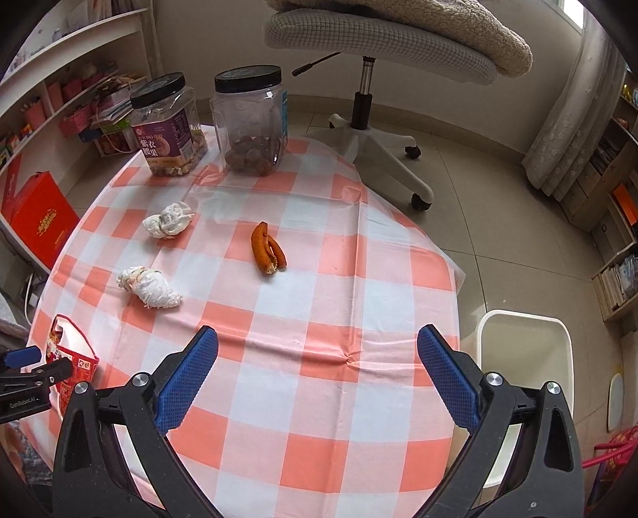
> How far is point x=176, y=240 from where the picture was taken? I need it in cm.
28.5cm
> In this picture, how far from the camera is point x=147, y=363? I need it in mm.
199mm
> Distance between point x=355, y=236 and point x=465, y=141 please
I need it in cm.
119.8cm
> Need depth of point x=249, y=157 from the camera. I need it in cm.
34.5cm
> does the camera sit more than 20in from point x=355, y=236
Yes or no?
No
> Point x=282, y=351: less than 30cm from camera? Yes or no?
Yes
